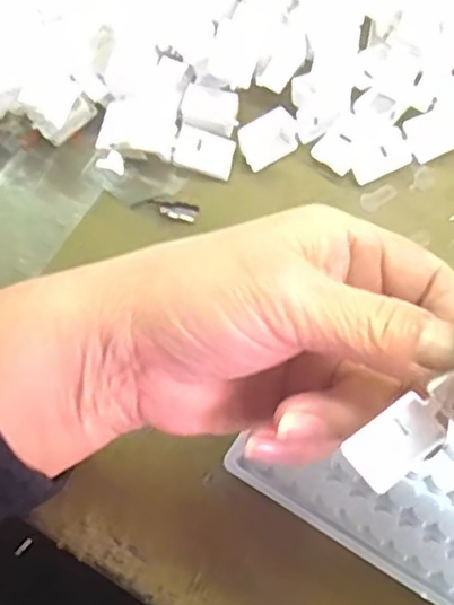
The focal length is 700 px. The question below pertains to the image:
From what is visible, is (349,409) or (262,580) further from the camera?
(262,580)

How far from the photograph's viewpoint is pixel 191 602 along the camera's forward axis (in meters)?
0.273

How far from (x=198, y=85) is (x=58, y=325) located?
0.592 feet

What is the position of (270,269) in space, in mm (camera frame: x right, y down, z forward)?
(12, -9, 198)

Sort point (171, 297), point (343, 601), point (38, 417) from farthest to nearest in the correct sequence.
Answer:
point (343, 601) → point (38, 417) → point (171, 297)

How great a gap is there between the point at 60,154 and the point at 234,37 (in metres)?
0.099

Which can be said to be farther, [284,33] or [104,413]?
[284,33]

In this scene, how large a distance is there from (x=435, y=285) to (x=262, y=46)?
6.75 inches

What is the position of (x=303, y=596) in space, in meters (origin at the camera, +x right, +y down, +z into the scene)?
(0.031, 0.119, 0.269)

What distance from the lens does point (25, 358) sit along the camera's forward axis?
214 mm

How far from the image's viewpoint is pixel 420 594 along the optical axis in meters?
0.267

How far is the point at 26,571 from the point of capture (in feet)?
1.269

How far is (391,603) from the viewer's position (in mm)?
268

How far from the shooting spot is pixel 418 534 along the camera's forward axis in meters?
0.274

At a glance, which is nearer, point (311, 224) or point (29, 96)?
point (311, 224)

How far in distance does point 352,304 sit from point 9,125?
23.1cm

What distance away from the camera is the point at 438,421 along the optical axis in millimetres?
197

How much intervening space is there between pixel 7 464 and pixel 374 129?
0.747ft

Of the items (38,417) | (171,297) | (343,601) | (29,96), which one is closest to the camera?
(171,297)

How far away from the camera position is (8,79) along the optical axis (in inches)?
12.72

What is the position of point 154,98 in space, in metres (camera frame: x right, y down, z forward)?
(-0.033, -0.094, 0.342)

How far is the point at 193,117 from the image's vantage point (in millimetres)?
347

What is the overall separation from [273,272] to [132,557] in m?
0.151
